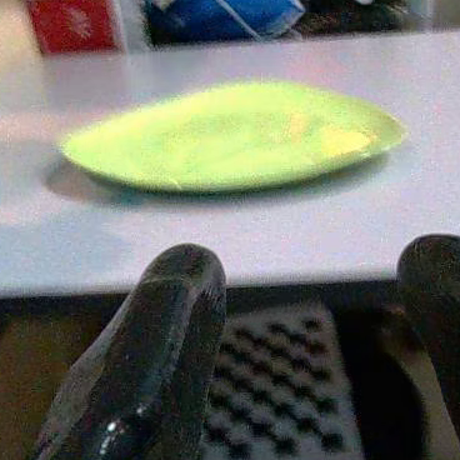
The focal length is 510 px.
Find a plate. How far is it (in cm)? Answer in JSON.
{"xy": [246, 135], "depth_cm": 35.4}
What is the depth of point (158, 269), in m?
0.09
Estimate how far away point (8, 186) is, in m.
0.31
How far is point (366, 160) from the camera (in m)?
0.30
